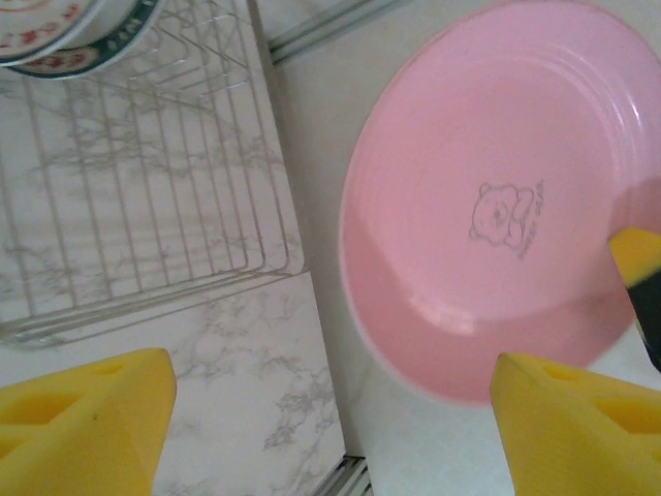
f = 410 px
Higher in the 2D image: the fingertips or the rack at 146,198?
the rack at 146,198
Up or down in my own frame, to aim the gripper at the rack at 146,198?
down
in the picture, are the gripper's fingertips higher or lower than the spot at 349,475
higher
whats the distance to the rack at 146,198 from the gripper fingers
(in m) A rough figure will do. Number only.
0.38
